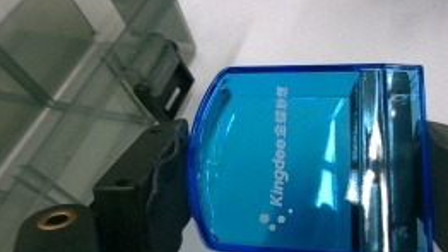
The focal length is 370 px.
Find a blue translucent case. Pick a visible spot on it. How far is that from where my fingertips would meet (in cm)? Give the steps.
Where the fingertips would meet: pixel (310, 184), depth ~ 11.2 cm
Blue translucent case: pixel (310, 179), depth ~ 9.1 cm
Forward = object depth - fingertip depth = 9.1 - 11.2 = -2.1 cm
Right of the fingertips ~ -0.2 cm
Down from the fingertips ~ -0.2 cm
Total distance = sqrt(forward**2 + right**2 + down**2) = sqrt((-2.1)**2 + (-0.2)**2 + (-0.2)**2) = 2.1 cm
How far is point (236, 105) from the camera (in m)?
0.099
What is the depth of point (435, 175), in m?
0.088
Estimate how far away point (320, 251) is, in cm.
8.8
